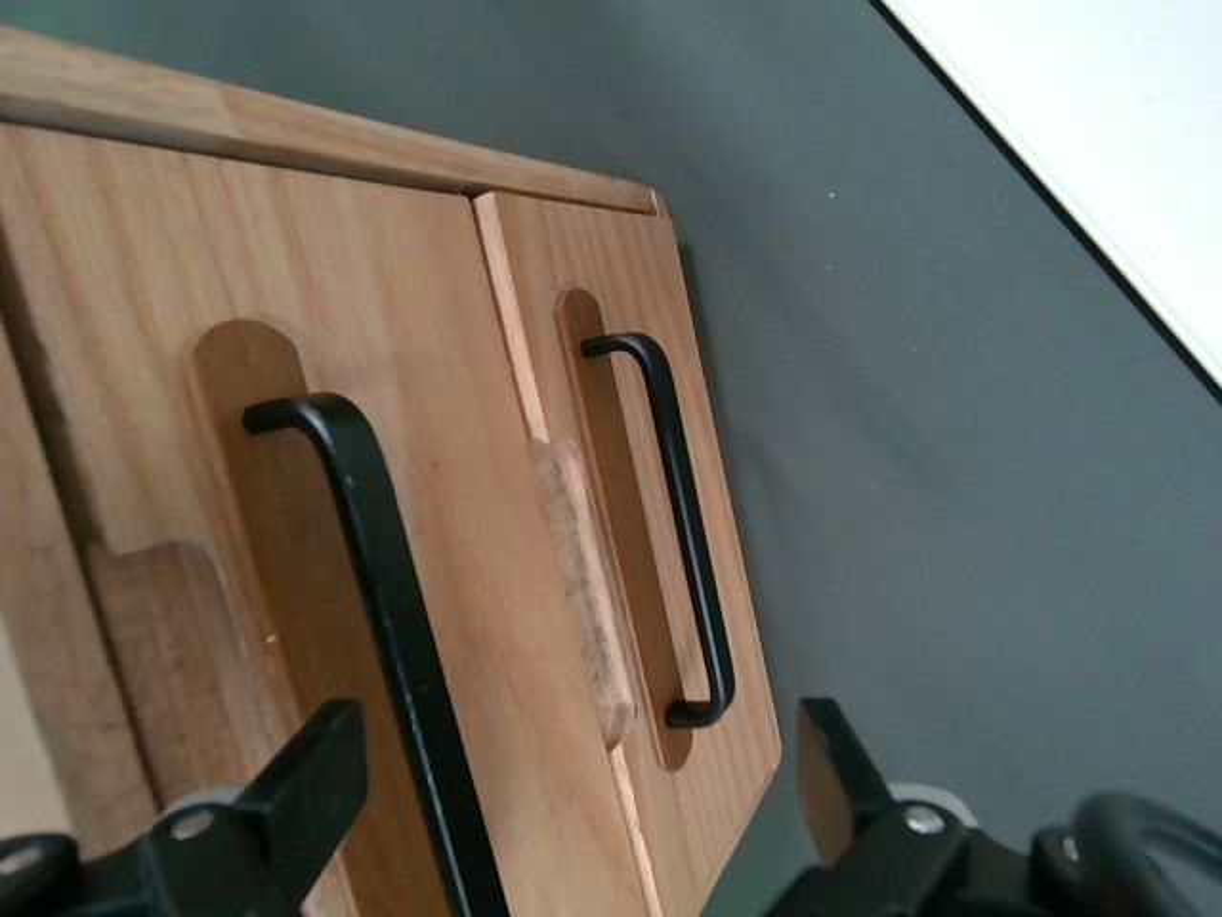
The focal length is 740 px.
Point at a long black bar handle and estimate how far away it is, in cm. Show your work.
Pixel: (373, 612)
Opposite edges: (296, 399), (490, 846)
Size in pixels = sqrt((490 - 296)^2 + (846 - 399)^2) = 487 px
Actual size ≈ 11.8 cm
Depth = focal length * actual size / size in pixels = 740 * 11.8 / 487 = 17.9 cm
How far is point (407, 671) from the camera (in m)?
0.17
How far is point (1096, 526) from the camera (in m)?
0.34
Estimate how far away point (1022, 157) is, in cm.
31.7
